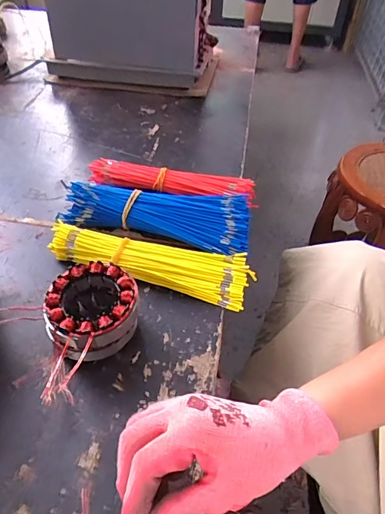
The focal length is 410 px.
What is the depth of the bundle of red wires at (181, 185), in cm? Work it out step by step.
Edges: (89, 169), (255, 193)
Physical size ≈ 24.8 cm
Apparent size = √((255 − 89)² + (193 − 169)²) = 168 px
Distance = focal length × physical size ÷ apparent size = 410 × 24.8 ÷ 168 = 60.5 cm
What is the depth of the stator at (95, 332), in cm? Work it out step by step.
Edges: (72, 266), (72, 401)
Physical size ≈ 13.5 cm
Apparent size = 401 − 266 = 135 px
Distance = focal length × physical size ÷ apparent size = 410 × 13.5 ÷ 135 = 41.0 cm
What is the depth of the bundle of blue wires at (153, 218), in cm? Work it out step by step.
Edges: (58, 214), (248, 229)
Physical size ≈ 25.5 cm
Apparent size = √((248 − 58)² + (229 − 214)²) = 191 px
Distance = focal length × physical size ÷ apparent size = 410 × 25.5 ÷ 191 = 54.7 cm
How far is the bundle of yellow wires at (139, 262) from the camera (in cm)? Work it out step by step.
Edges: (53, 227), (248, 285)
Physical size ≈ 24.7 cm
Apparent size = √((248 − 53)² + (285 − 227)²) = 203 px
Distance = focal length × physical size ÷ apparent size = 410 × 24.7 ÷ 203 = 49.9 cm
